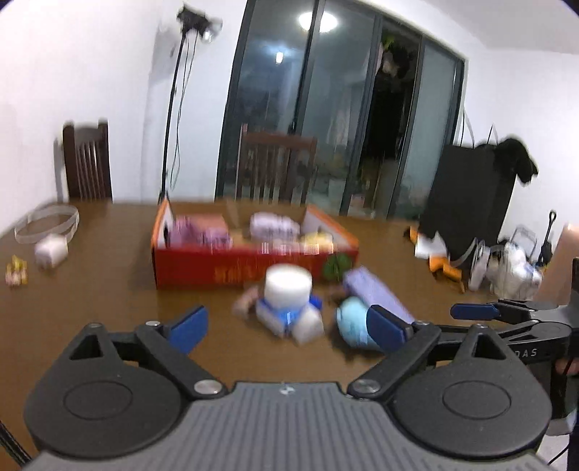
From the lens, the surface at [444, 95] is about 217cm away.
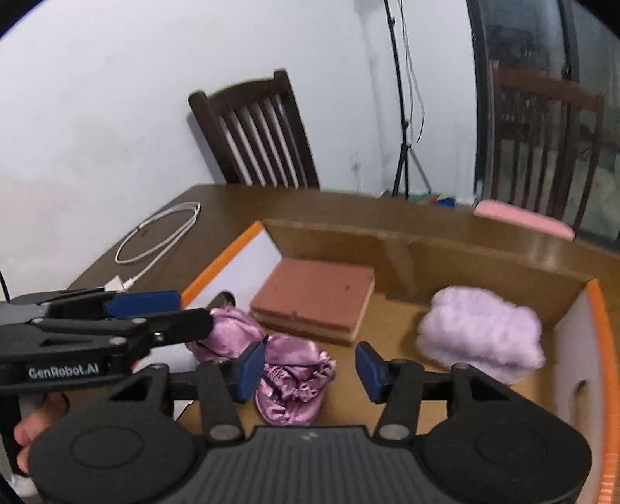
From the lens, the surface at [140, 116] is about 49cm away.
